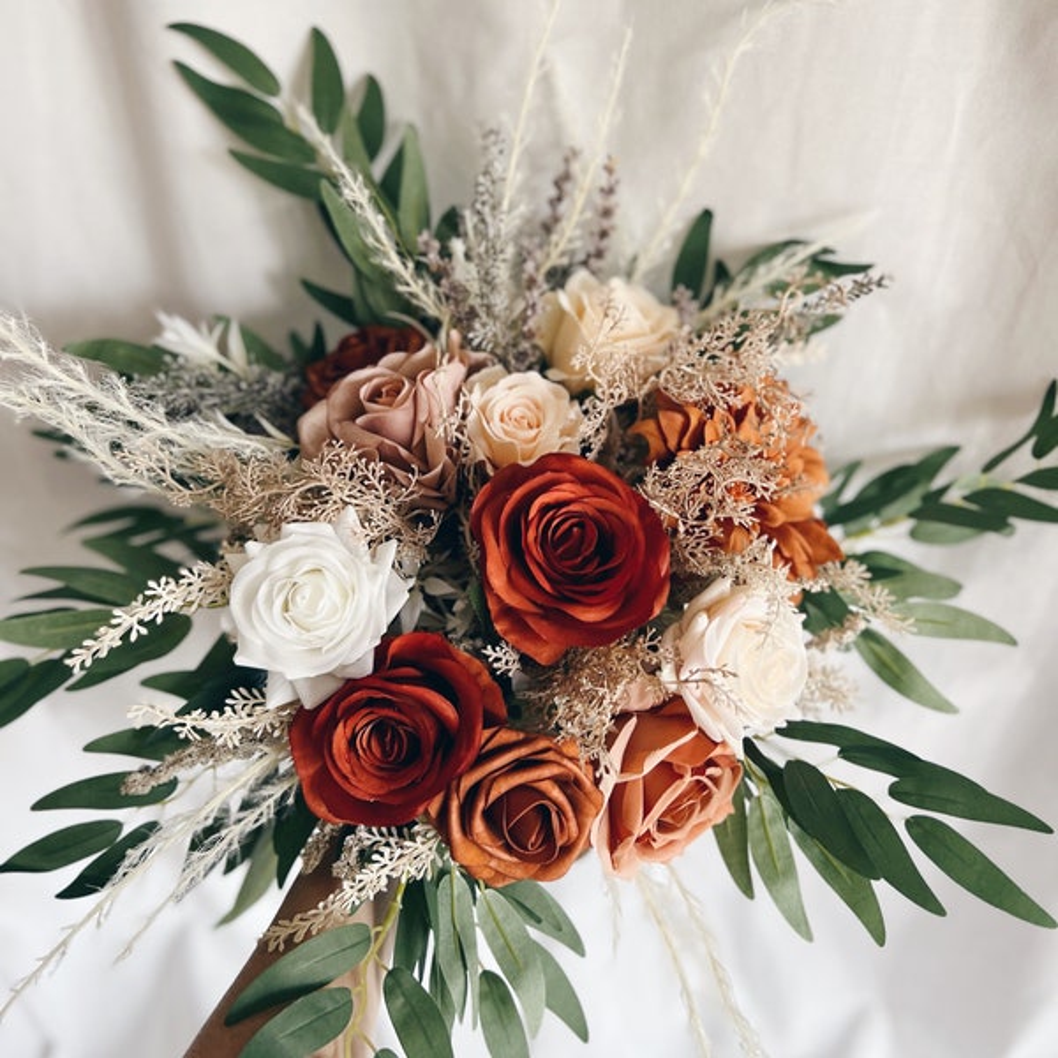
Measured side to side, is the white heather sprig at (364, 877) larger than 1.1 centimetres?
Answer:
yep
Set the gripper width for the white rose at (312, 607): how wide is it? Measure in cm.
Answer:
8.0 centimetres
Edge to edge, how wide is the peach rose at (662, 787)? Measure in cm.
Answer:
7.4 centimetres
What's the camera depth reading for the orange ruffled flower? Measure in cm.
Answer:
65.1 centimetres
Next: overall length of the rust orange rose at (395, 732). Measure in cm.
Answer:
9.0 centimetres
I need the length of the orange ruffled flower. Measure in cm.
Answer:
11.0 centimetres
